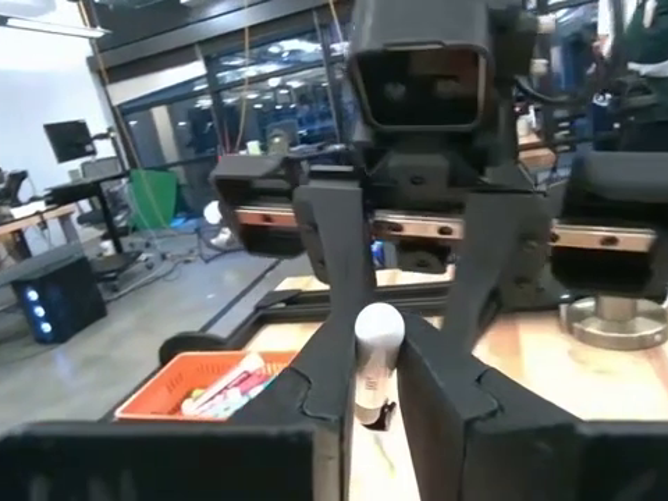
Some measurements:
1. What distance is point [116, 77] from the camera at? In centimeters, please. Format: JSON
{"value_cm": 501.9}
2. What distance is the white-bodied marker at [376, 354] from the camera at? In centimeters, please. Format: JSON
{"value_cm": 9.6}
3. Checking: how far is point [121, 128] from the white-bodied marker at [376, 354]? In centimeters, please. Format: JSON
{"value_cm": 574.0}
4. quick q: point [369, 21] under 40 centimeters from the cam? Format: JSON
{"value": true}
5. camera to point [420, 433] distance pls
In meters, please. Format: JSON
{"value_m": 0.084}
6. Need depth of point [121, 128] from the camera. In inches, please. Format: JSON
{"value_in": 201.1}
